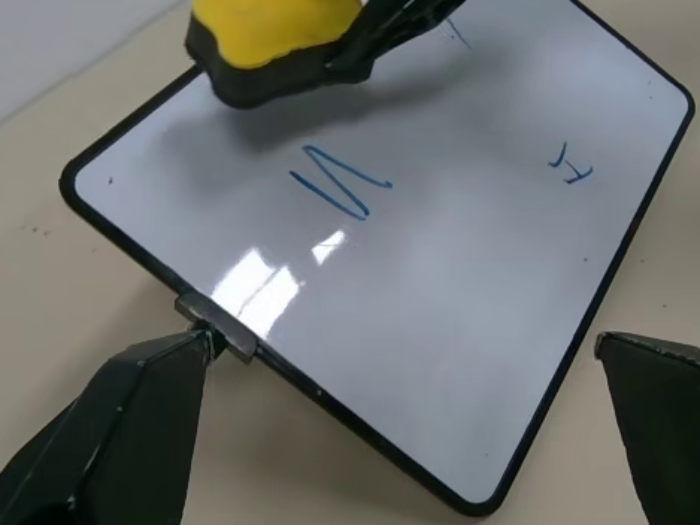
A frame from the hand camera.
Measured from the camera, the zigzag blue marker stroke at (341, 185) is 220mm away.
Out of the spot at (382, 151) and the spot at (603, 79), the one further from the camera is the spot at (603, 79).
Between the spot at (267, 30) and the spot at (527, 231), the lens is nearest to the spot at (267, 30).
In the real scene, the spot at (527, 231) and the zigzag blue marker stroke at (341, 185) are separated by 81mm, point to point.
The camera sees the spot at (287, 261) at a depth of 202mm.
